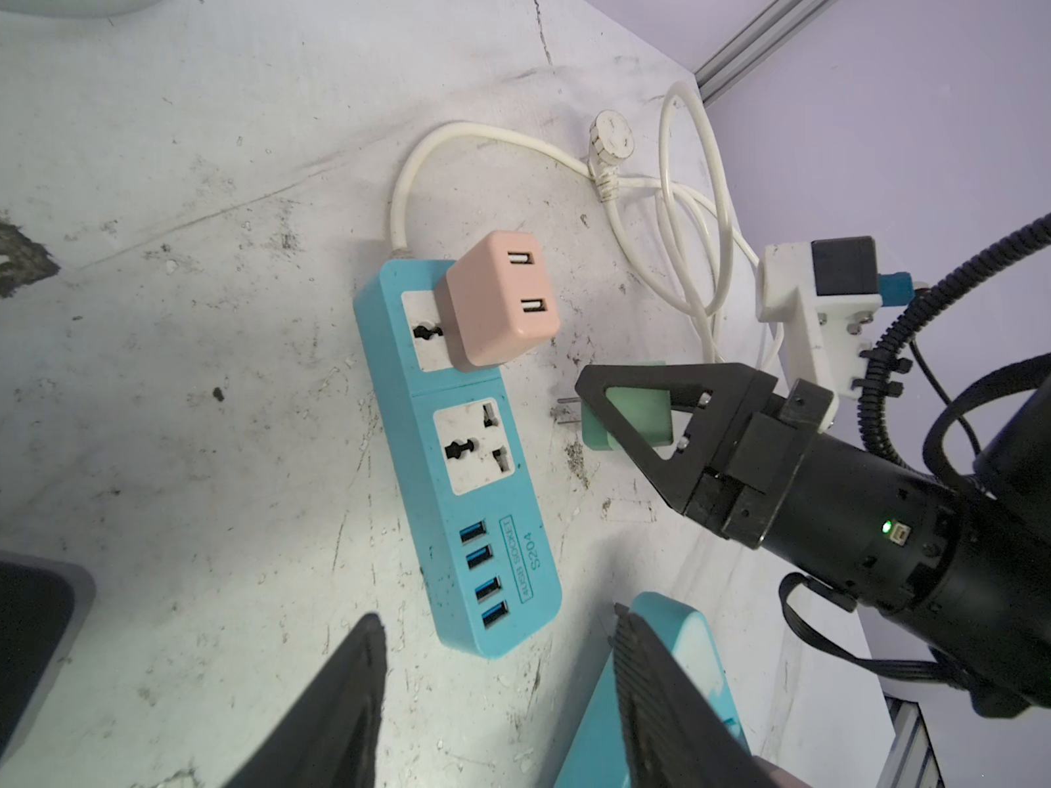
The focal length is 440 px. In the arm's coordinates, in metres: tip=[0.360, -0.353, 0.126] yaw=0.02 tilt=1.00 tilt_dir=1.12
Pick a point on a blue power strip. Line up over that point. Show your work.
Blue power strip: pixel (481, 507)
Where the gripper would land: (346, 614)
Gap right in the image ≈ 0.041 m
Gap up in the image ≈ 0.038 m
Image right, in the arm's axes = (cos(yaw), sin(yaw)) = (cos(0.02), sin(0.02)) = (1.000, 0.020)
Image up, in the arm's axes = (-sin(yaw), cos(yaw)) = (-0.020, 1.000)
Move = gap right × image right + gap up × image up = 0.041 × (1.000, 0.020) + 0.038 × (-0.020, 1.000) = (0.040, 0.039) m
New position = tip + move = (0.360, -0.353) + (0.040, 0.039) = (0.400, -0.314) m
Length of the move = √(0.040² + 0.039²) = 0.056 m
Already lined up (within 0.02 m)? 0.056 ≥ 0.02, so no
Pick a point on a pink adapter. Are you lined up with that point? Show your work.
Pink adapter: pixel (500, 306)
Where the gripper would land: (346, 614)
Gap right in the image ≈ 0.019 m
Gap up in the image ≈ 0.100 m
Image right, in the arm's axes = (cos(yaw), sin(yaw)) = (cos(0.02), sin(0.02)) = (1.000, 0.020)
Image up, in the arm's axes = (-sin(yaw), cos(yaw)) = (-0.020, 1.000)
Move = gap right × image right + gap up × image up = 0.019 × (1.000, 0.020) + 0.100 × (-0.020, 1.000) = (0.017, 0.100) m
New position = tip + move = (0.360, -0.353) + (0.017, 0.100) = (0.377, -0.253) m
Length of the move = √(0.017² + 0.100²) = 0.101 m
Lined up (within 0.02 m)? 0.101 ≥ 0.02, so no
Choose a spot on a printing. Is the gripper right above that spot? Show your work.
Printing: pixel (525, 556)
Where the gripper would land: (346, 614)
Gap right in the image ≈ 0.064 m
Gap up in the image ≈ 0.021 m
Image right, in the arm's axes = (cos(yaw), sin(yaw)) = (cos(0.02), sin(0.02)) = (1.000, 0.020)
Image up, in the arm's axes = (-sin(yaw), cos(yaw)) = (-0.020, 1.000)
Move = gap right × image right + gap up × image up = 0.064 × (1.000, 0.020) + 0.021 × (-0.020, 1.000) = (0.064, 0.022) m
New position = tip + move = (0.360, -0.353) + (0.064, 0.022) = (0.424, -0.331) m
Length of the move = √(0.064² + 0.022²) = 0.068 m
Lined up (within 0.02 m)? 0.068 ≥ 0.02, so no
